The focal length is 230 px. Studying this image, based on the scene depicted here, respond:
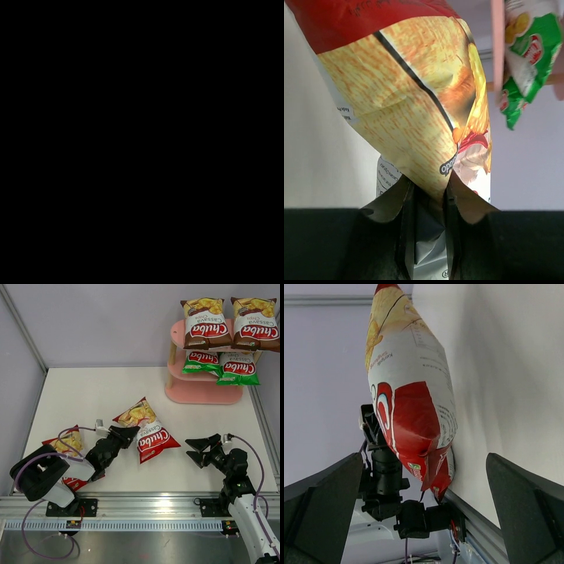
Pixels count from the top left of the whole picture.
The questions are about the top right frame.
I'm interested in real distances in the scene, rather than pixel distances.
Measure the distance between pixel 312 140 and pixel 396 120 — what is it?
154 mm

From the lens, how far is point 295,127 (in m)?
0.203

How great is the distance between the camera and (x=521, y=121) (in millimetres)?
759

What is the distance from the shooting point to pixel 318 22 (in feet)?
0.271

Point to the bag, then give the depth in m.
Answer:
(417, 99), 0.096 m

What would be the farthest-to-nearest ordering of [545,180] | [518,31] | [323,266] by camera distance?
1. [545,180]
2. [518,31]
3. [323,266]

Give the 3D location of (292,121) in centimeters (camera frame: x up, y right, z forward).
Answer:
(1.6, -11.3, 20.1)

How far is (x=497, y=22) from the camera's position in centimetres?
33.7

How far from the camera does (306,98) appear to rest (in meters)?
0.217

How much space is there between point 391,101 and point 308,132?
0.504 feet

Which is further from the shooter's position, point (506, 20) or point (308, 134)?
point (506, 20)

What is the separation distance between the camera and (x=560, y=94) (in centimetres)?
56.5

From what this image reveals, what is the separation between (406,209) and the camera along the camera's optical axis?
80 mm

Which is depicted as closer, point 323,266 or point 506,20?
point 323,266

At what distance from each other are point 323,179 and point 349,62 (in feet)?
0.567

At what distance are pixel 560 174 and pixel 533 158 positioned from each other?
0.299 feet

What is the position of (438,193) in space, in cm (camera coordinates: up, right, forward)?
(-2.6, 0.7, 11.1)

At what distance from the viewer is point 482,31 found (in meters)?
0.734
